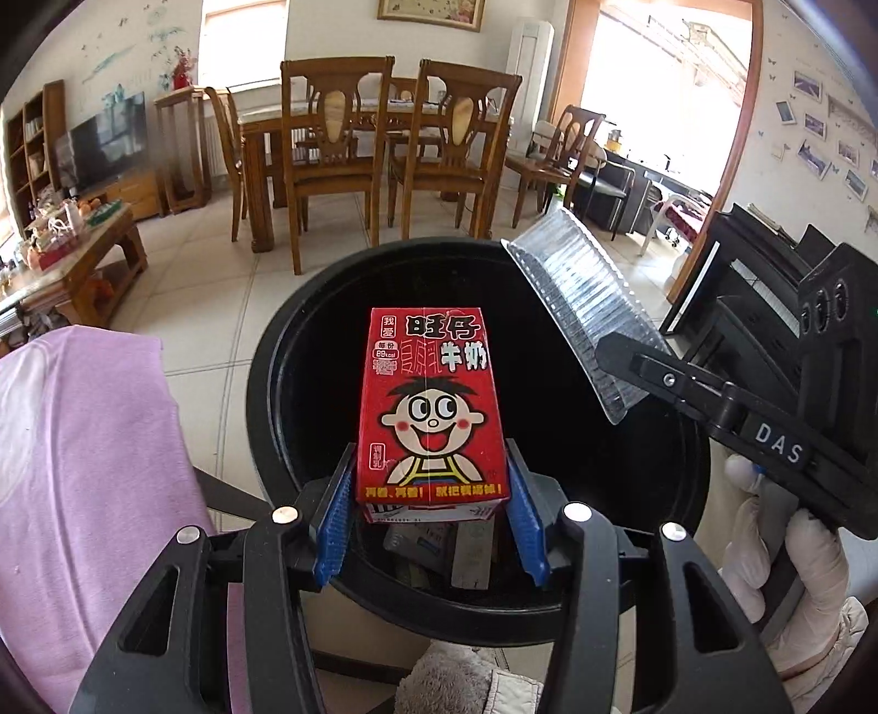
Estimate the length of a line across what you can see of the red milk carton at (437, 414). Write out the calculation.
Actual span ≈ 5.0 cm
Edge pixels: (360, 415), (498, 414)
Span in pixels = √((498 - 360)² + (415 - 414)²) = 138 px
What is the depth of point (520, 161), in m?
2.066
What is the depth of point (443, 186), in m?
1.432
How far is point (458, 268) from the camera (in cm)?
27.3
